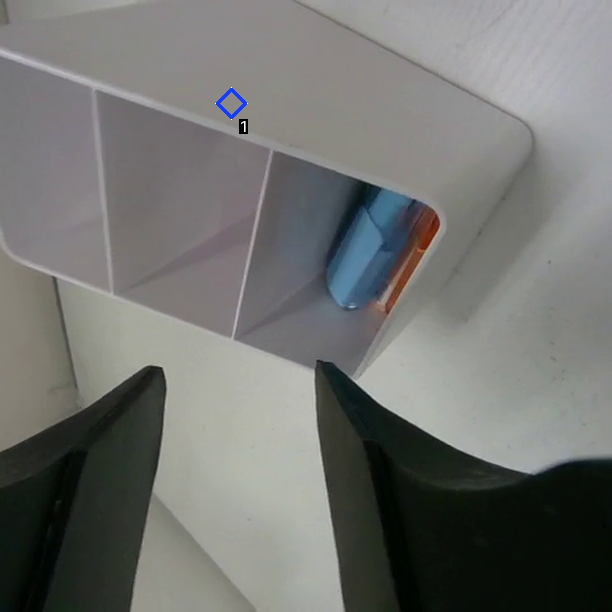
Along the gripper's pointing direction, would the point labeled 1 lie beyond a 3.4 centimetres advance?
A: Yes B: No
A
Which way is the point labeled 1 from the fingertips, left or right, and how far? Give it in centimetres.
left: 0.2 centimetres
